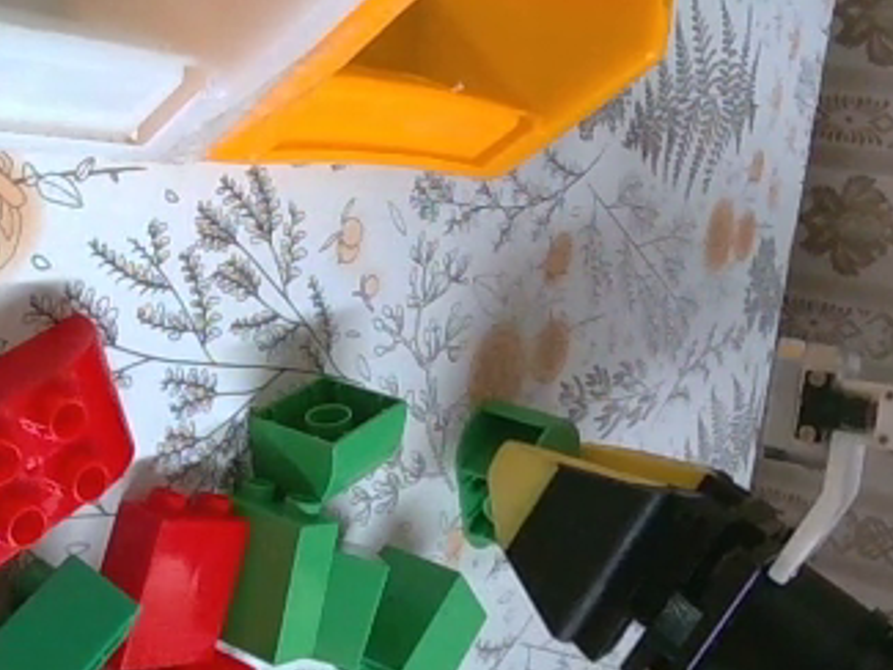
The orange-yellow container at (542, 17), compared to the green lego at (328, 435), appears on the right side in the image.
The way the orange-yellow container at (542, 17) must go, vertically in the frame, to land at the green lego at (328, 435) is down.
